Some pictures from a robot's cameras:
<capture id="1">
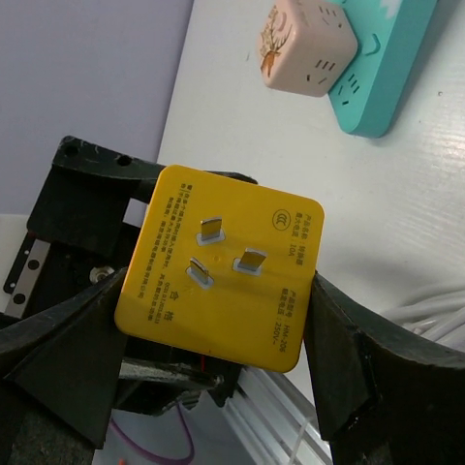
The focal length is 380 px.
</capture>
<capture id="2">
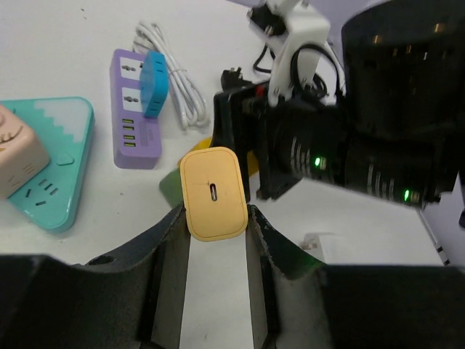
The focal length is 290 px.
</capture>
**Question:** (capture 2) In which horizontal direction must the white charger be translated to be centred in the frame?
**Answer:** Right.

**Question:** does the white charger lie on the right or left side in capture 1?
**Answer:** Right.

